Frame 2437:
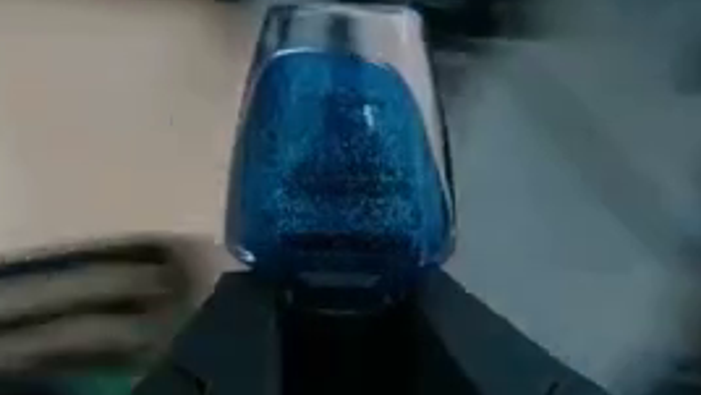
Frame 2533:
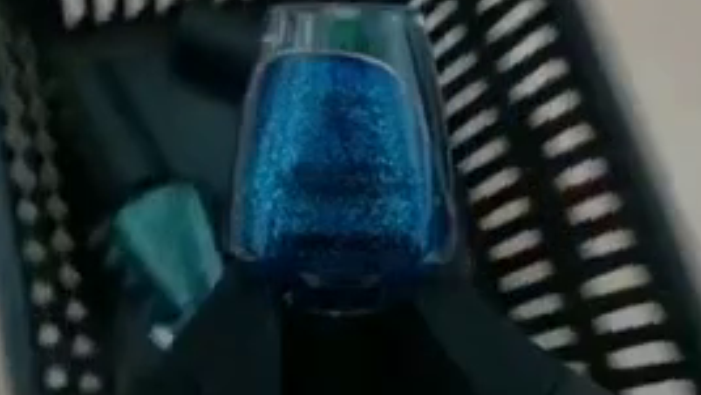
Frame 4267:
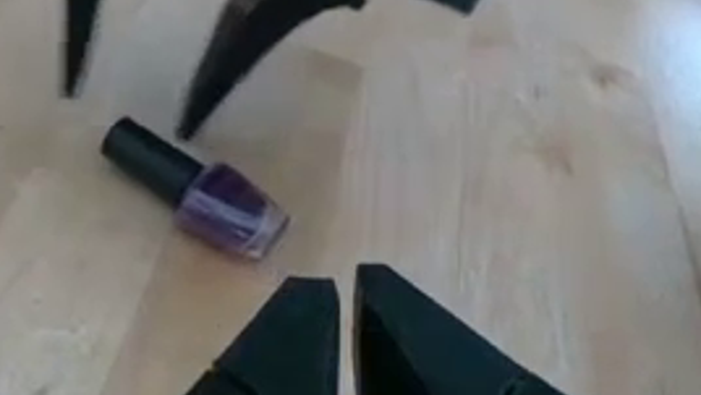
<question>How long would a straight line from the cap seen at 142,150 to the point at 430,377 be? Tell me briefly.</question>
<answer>roughly 0.204 m</answer>
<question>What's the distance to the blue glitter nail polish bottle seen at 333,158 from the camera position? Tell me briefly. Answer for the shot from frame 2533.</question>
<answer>Maybe 0.087 m.</answer>
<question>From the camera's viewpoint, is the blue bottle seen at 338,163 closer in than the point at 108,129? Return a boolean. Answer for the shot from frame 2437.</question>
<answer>true</answer>
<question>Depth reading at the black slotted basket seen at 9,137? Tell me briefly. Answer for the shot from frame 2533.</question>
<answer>Somewhere near 0.130 m.</answer>
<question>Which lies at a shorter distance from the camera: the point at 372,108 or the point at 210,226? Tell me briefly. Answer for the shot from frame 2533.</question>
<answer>It looks like the point at 372,108 is nearer.</answer>
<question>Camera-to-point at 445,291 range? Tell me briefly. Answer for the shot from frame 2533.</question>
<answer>Depth: 0.096 m.</answer>
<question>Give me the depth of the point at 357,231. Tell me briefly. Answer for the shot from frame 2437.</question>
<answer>The point at 357,231 sits about 0.089 m away.</answer>
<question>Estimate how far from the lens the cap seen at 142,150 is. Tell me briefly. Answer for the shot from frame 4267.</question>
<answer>The depth is 0.264 m.</answer>
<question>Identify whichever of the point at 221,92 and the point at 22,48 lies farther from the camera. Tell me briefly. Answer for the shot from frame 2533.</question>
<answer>That would be the point at 221,92.</answer>
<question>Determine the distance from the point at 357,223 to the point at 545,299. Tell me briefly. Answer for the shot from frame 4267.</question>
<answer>Looks like 0.069 m.</answer>
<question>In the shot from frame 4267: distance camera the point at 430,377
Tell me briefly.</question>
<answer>Roughly 0.076 m.</answer>
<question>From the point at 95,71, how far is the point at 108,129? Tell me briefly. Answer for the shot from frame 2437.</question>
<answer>Around 0.053 m.</answer>
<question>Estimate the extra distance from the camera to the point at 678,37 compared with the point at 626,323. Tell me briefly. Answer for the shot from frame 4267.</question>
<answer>Roughly 0.185 m farther from the camera.</answer>
